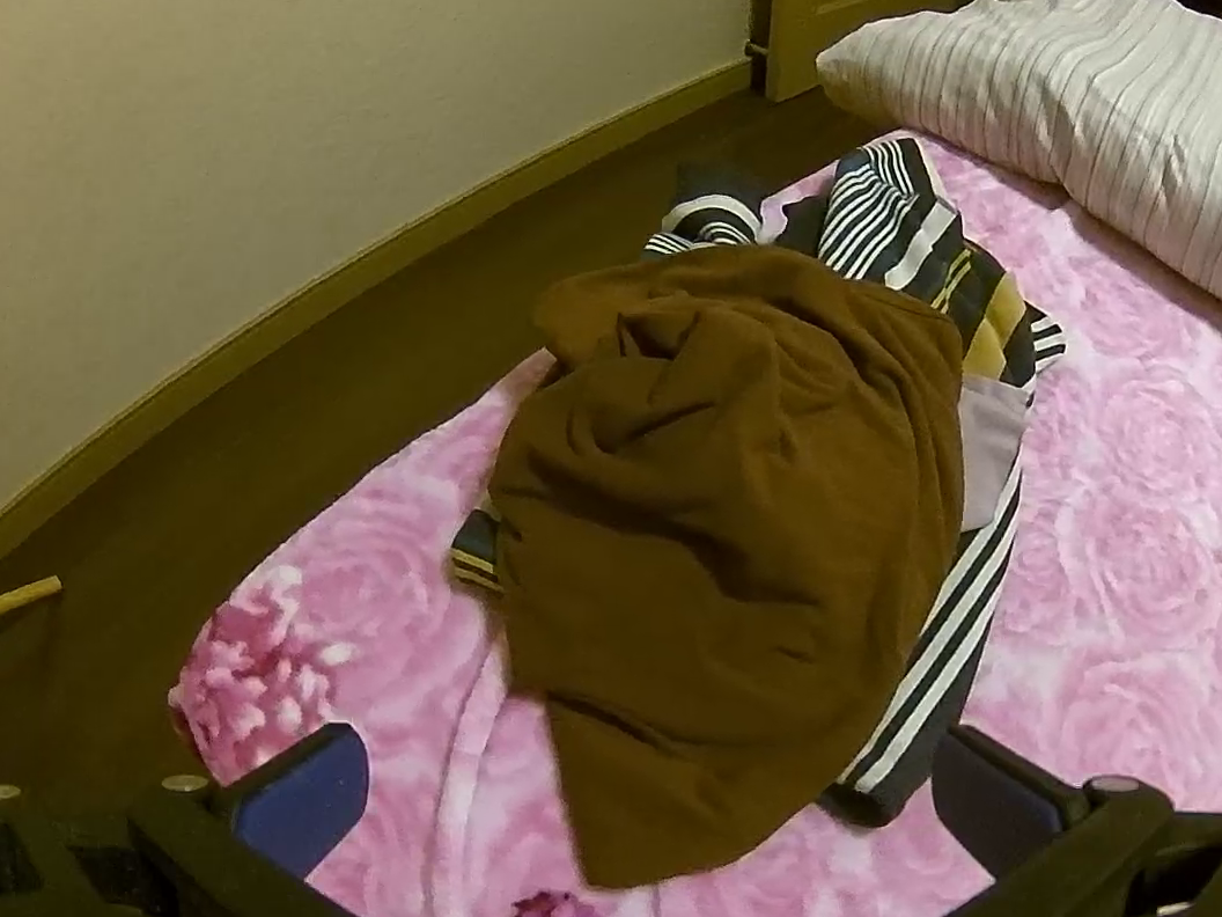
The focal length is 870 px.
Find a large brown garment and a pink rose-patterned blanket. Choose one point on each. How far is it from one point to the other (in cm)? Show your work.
Large brown garment: pixel (730, 486), depth ≈ 39.9 cm
Pink rose-patterned blanket: pixel (1219, 559), depth ≈ 53.3 cm
Gap in the image plane ≈ 37.4 cm
Depth gap = 53.3 − 39.9 = 13.4 cm
Distance = √(gap in the image plane² + depth gap²) = √(37.4² + 13.4²) = 39.7 cm
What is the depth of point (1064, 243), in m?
0.69
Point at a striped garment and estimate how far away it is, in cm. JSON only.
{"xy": [884, 225], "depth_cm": 55.8}
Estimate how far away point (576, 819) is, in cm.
40.3
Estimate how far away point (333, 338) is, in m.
1.41
